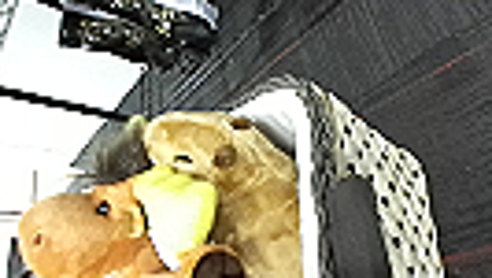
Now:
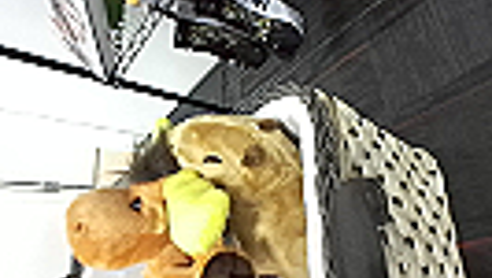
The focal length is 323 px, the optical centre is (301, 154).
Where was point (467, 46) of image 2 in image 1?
[399, 39]
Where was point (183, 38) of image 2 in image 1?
[69, 35]
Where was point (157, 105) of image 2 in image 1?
[83, 119]
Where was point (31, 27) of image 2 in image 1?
out of view
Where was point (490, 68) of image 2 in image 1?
[423, 63]
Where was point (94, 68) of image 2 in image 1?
out of view
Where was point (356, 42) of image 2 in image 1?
[287, 41]
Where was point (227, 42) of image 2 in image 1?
[128, 39]
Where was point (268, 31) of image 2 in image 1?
[170, 24]
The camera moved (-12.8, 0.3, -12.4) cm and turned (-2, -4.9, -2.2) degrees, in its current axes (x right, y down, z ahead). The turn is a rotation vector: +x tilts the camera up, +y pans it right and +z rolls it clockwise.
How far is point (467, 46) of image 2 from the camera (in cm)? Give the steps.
In image 1: (399, 39)
Lens distortion: small
Corrected for the turn = (399, 39) rotated by (2, 4.9, 2.2) degrees = (436, 27)
Parallax in x = 436 - 467 = -31 px
Pixels from centre = 436 - 301 = 135 px
Depth = (focal length · move right - pixels from centre · move ahead) / parallax = (323 · (-12.8) - 135 · (-12.4)) / (-31) = (-4134.4 - (-1674)) / (-31) = -2460.4 / (-31) = 79.4 cm
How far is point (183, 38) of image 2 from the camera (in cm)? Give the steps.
In image 1: (69, 35)
Lens distortion: small
Corrected for the turn = (69, 35) rotated by (2, 4.9, 2.2) degrees = (110, 21)
Parallax in x = 110 - 183 = -73 px
Pixels from centre = 110 - 301 = -191 px
Depth = (focal length · move right - pixels from centre · move ahead) / parallax = (323 · (-12.8) - (-191) · (-12.4)) / (-73) = (-4134.4 - 2368.4) / (-73) = -6502.8 / (-73) = 89.1 cm
